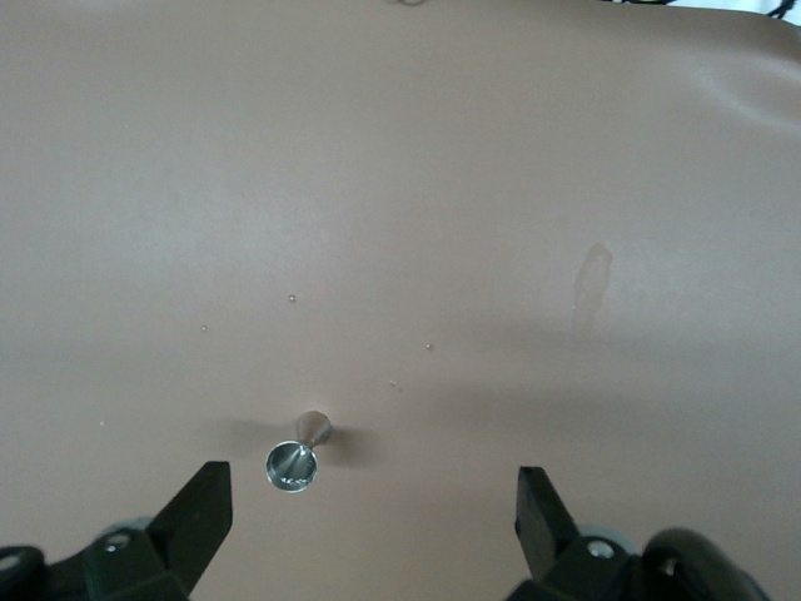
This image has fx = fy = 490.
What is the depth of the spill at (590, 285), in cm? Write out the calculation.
Real span ≈ 10.9 cm
Edge pixels: (575, 335), (603, 245)
Span in pixels = √((603 - 575)² + (335 - 245)²) = 94 px
Depth = focal length × real span / span in pixels = 490 × 10.9 / 94 = 56.8 cm
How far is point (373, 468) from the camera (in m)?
0.57
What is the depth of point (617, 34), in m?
0.55
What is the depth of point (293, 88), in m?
0.54
